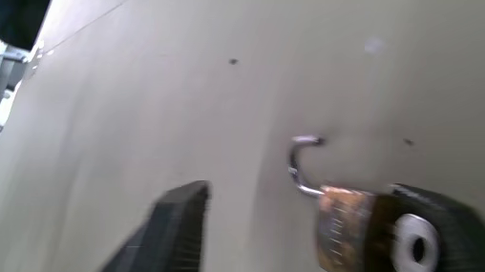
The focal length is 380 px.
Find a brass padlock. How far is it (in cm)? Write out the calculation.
Pixel: (355, 219)
Edges: (316, 221), (392, 196)
Size in the image = √((392 − 316)² + (221 − 196)²) = 80 px
Physical size ≈ 2.0 cm
Distance from the camera = focal length × physical size ÷ size in the image = 380 × 2.0 ÷ 80 = 9.5 cm
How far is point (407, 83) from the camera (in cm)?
10.4
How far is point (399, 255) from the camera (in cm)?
8.4
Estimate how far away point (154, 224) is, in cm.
7.3
